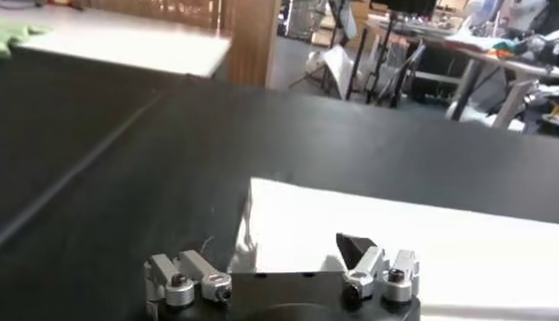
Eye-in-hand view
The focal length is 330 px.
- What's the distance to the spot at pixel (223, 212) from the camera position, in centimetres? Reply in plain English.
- Estimated at 28.0 cm.
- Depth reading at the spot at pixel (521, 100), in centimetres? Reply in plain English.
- Looks like 161.2 cm.
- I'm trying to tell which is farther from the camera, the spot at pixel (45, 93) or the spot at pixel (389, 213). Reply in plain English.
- It's the spot at pixel (45, 93).
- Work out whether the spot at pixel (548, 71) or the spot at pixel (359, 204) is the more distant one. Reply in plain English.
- The spot at pixel (548, 71) lies farther out.
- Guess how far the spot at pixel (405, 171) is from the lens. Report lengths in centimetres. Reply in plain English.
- Somewhere near 40.5 cm.
